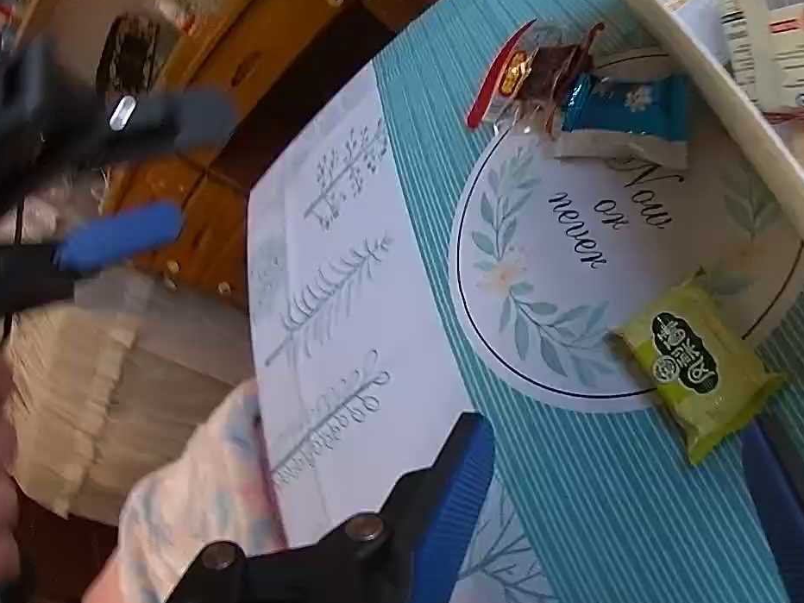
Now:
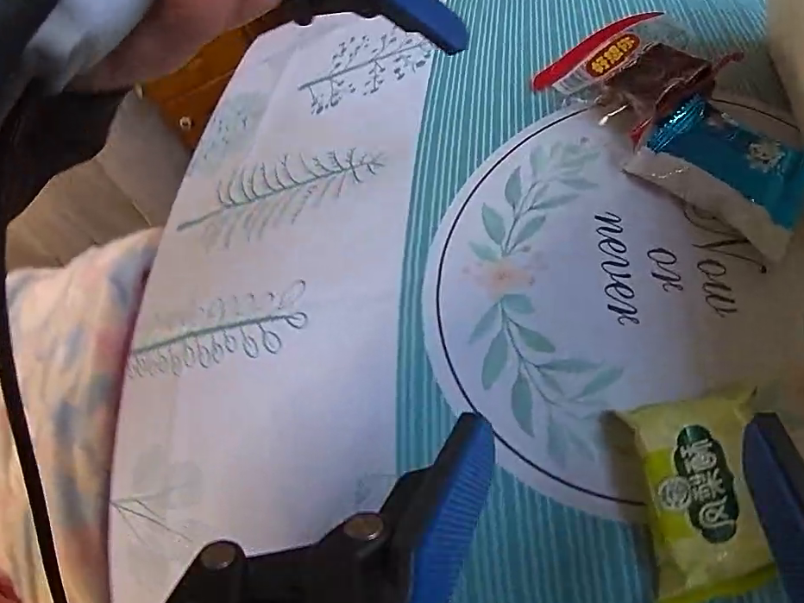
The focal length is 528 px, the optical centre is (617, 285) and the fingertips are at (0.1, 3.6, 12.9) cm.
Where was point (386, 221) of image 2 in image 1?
[411, 278]
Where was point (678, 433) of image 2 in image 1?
[652, 324]
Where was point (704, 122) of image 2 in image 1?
[591, 93]
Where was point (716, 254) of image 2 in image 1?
[643, 184]
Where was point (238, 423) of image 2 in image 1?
[372, 472]
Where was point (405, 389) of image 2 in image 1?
[472, 385]
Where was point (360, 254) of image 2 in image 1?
[403, 311]
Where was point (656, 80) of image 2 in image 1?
[547, 80]
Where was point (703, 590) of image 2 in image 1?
[717, 431]
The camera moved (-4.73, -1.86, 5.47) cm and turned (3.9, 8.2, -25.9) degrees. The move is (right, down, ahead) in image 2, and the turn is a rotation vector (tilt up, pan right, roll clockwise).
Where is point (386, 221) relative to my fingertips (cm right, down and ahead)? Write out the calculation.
Same point in image 1: (411, 278)
Lens distortion: too large to triangulate
Estimated depth ≈ 23.5 cm
Right of the camera ≈ -11.1 cm
Down from the camera ≈ -3.1 cm
Offset = (right, down, depth) - fingertips = (-11.1, -3.1, 23.5) - (0.1, 3.6, 12.9) = (-11.2, -6.7, 10.6) cm
Between the fingers? no
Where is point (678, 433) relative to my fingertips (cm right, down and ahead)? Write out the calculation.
Same point in image 1: (652, 324)
Lens distortion: small
Corrected for the turn = (652, 324) rotated by (-3.9, -8.2, 25.9) degrees = (550, 354)
Disparity in x = 550 - 678 = -128 px
Pixels from centre = 550 - 617 = -67 px
Depth = (focal length × move right - pixels from centre × move ahead) / disparity = (528 × (-4.73) - (-67) × 5.47) / (-128) = (-2497.44 - (-366.49)) / (-128) = -2130.95 / (-128) = 16.6 cm
Right of the camera ≈ 2.0 cm
Down from the camera ≈ 4.8 cm
Offset = (right, down, depth) - fingertips = (2.0, 4.8, 16.6) - (0.1, 3.6, 12.9) = (1.9, 1.2, 3.7) cm
Between the fingers? no
